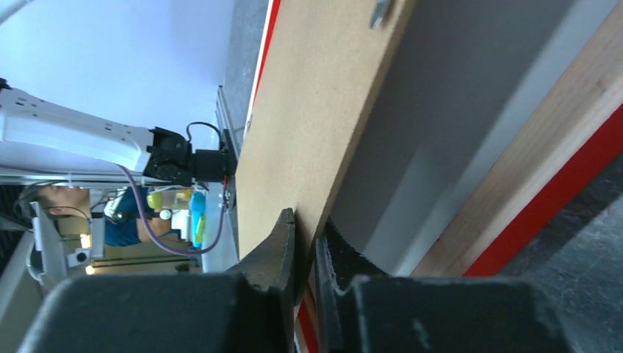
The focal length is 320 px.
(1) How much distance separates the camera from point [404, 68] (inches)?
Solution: The depth is 6.5 inches.
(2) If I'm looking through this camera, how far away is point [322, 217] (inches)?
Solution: 4.3 inches from the camera.
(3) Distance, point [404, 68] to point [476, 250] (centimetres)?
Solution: roughly 9.7 centimetres
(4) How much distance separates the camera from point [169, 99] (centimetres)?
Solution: The depth is 80.8 centimetres.
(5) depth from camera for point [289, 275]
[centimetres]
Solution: Its depth is about 7.3 centimetres.
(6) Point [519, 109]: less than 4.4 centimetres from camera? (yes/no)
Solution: No
